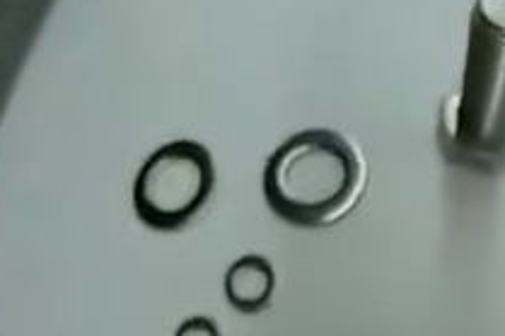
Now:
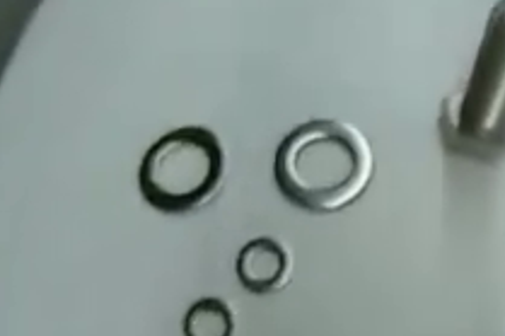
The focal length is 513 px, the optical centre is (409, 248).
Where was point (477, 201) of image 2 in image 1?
[477, 213]
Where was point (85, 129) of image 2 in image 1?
[86, 146]
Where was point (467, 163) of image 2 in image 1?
[467, 172]
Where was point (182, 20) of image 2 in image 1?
[180, 32]
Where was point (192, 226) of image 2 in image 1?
[182, 242]
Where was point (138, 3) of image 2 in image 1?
[139, 16]
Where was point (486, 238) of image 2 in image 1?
[485, 252]
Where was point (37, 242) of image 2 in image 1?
[41, 259]
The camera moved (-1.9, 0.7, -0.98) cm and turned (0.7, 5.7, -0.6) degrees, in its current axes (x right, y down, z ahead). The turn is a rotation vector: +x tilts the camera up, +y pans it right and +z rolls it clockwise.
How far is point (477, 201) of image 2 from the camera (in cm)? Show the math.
In image 1: (477, 213)
Lens distortion: small
Without the rotation = (477, 213) rotated by (-0.7, -5.7, 0.6) degrees = (426, 220)
Parallax in x = 426 - 477 = -51 px
Pixels from centre = 426 - 409 = 17 px
Depth = (focal length · move right - pixels from centre · move ahead) / parallax = (513 · (-1.9) - 17 · (-0.98)) / (-51) = (-974.7 - (-16.66)) / (-51) = -958.04 / (-51) = 18.8 cm
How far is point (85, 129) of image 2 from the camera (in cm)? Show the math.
In image 1: (86, 146)
Lens distortion: too large to triangulate
Depth ≈ 18.0 cm
